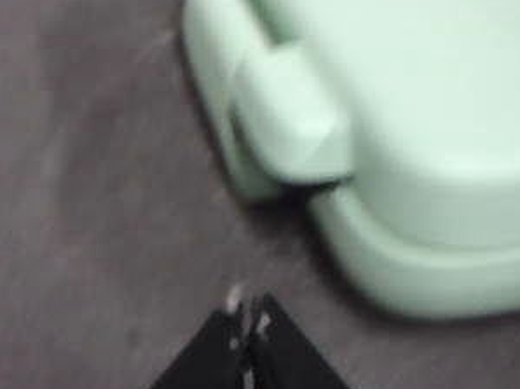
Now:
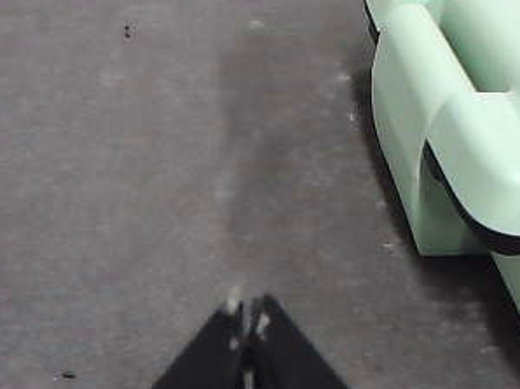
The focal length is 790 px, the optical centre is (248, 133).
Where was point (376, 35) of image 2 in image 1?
out of view
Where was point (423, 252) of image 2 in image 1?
[245, 200]
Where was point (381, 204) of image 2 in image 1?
[207, 159]
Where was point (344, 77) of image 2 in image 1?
[167, 37]
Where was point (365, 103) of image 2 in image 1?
[185, 63]
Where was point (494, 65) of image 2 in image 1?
[287, 18]
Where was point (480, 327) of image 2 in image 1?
[301, 262]
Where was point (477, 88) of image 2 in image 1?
[274, 41]
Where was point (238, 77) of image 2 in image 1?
[60, 49]
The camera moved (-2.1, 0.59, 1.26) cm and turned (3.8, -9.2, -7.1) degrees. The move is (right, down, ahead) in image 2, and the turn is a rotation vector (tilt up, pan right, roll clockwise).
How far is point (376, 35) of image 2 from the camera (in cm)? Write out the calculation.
In image 1: out of view, so can't triangulate
Depth by eye ≈ 34.7 cm
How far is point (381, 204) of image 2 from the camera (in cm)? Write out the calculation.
In image 1: (207, 159)
Lens distortion: small
Corrected for the turn = (207, 159) rotated by (-3.8, 9.2, 7.1) degrees = (328, 214)
Disparity in x = 328 − 381 = -53 px
Pixels from centre = 328 − 248 = 80 px
Depth = (focal length × move right − pixels from centre × move ahead) ÷ disparity = (790 × (-2.1) − 80 × 1.26) ÷ (-53) = (-1659 − 100.8) ÷ (-53) = -1759.8 ÷ (-53) = 33.2 cm
